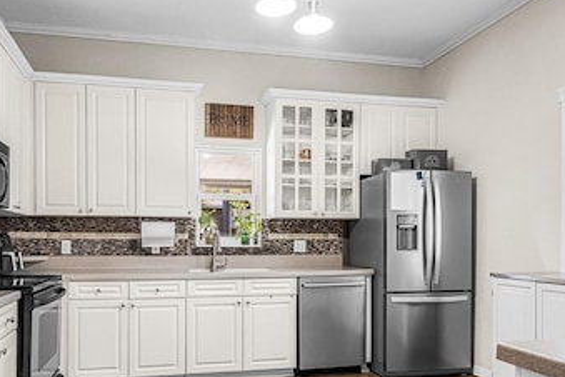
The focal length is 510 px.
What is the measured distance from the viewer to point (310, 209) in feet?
15.4

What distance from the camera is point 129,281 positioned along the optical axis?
12.5 ft

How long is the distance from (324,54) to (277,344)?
9.13ft

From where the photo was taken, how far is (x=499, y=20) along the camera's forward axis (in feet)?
14.2

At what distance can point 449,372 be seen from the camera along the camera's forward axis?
431 centimetres

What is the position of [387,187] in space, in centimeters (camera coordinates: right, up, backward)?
(85, -1, -428)

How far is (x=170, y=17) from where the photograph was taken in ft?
13.9

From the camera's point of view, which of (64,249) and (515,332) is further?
(64,249)

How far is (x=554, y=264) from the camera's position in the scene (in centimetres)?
362

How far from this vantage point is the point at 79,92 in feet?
13.5

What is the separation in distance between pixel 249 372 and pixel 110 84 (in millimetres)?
2630

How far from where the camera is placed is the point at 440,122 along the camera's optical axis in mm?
5016

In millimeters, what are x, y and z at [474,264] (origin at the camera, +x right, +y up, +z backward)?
(1635, -664, -4464)

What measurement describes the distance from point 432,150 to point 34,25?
364 centimetres

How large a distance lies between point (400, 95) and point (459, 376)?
2739mm

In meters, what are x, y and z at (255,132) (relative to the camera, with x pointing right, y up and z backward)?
(-0.26, 0.51, -4.84)

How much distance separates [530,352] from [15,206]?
346 centimetres

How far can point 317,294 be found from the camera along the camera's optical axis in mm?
4255

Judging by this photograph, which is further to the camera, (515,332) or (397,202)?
(397,202)

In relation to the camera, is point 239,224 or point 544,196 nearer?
point 544,196

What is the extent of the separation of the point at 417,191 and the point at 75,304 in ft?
9.36
